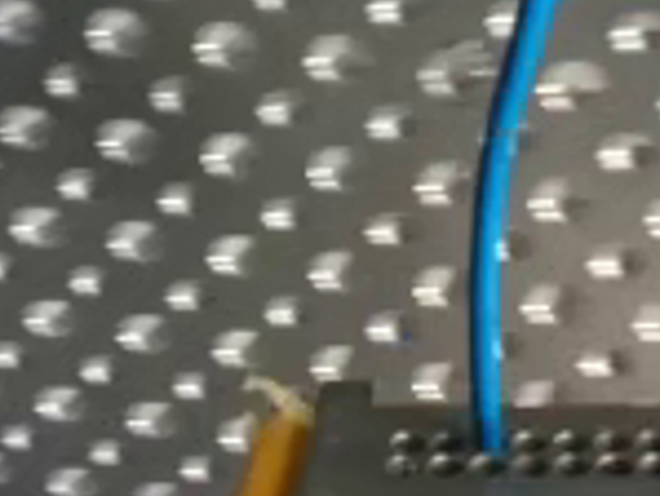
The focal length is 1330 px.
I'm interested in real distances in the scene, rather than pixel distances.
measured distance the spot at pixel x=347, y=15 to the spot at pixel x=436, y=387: 7.1cm.
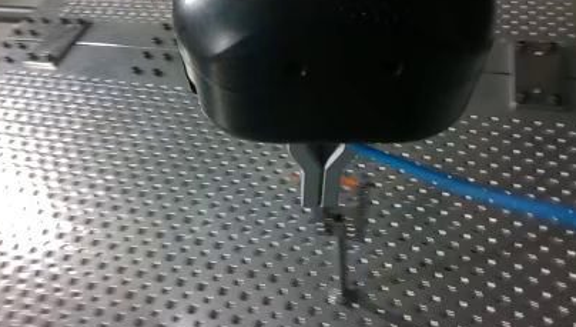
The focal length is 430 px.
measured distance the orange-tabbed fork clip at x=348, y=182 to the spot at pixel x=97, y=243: 24.9cm.
